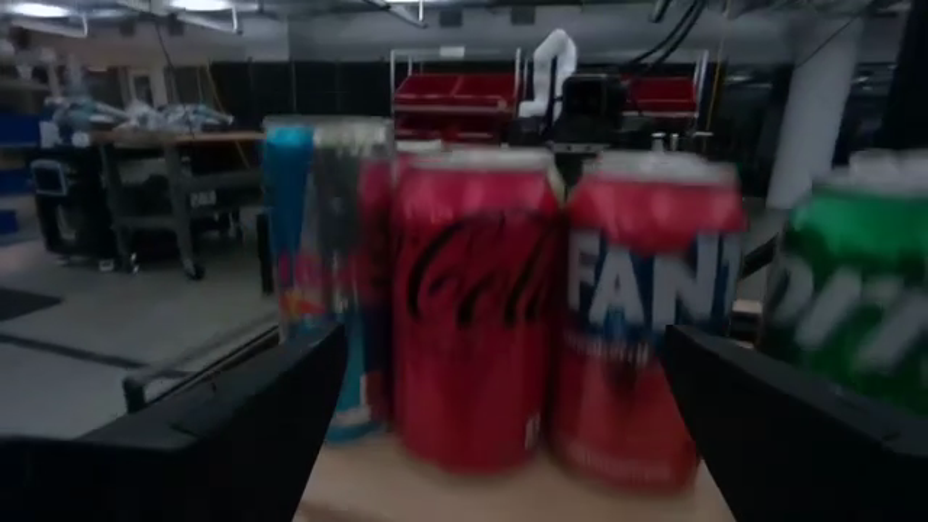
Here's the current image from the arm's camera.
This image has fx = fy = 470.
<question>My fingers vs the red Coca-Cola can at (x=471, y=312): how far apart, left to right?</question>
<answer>left: 0.009 m</answer>
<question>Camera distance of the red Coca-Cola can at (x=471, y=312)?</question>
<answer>0.163 m</answer>
